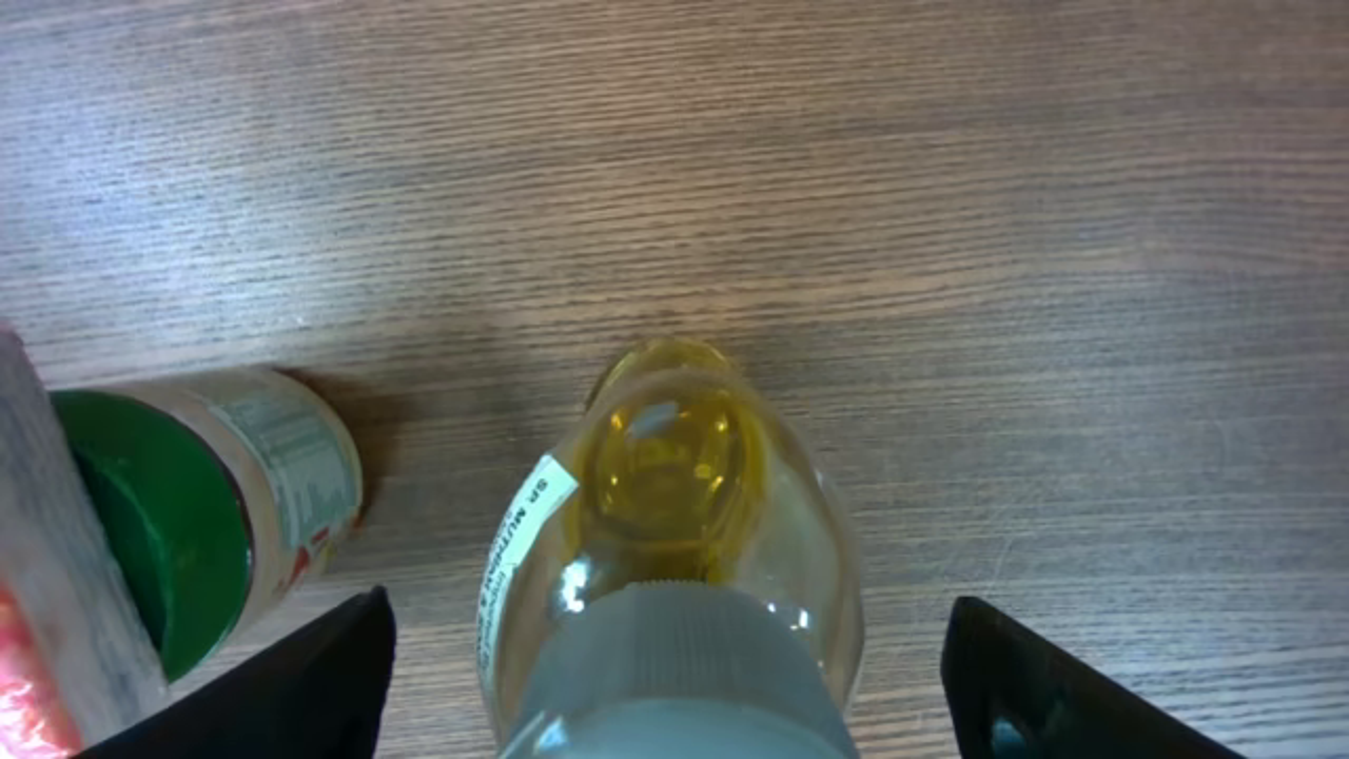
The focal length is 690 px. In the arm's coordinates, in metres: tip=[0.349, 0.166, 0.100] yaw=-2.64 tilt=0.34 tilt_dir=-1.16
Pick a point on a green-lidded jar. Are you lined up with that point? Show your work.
Green-lidded jar: at (213, 452)
Going straight down, the gripper lands at: (657, 460)
Offset right in the image ~ -0.093 m
Offset up in the image ~ 0.015 m
Image right, in the arm's axes = (cos(yaw), sin(yaw)) = (cos(-2.64), sin(-2.64)) = (-0.877, -0.481)
Image up, in the arm's axes = (-sin(yaw), cos(yaw)) = (0.481, -0.877)
Move = offset right * image right + offset up * image up = -0.093 * (-0.877, -0.481) + 0.015 * (0.481, -0.877) = (0.089, 0.032) m
Target = tip + move = (0.349, 0.166) + (0.089, 0.032) = (0.438, 0.198) m
Distance to move = sqrt(0.089**2 + 0.032**2) = 0.095 m
Lined up (within 0.02 m)? 0.095 >= 0.02, so no
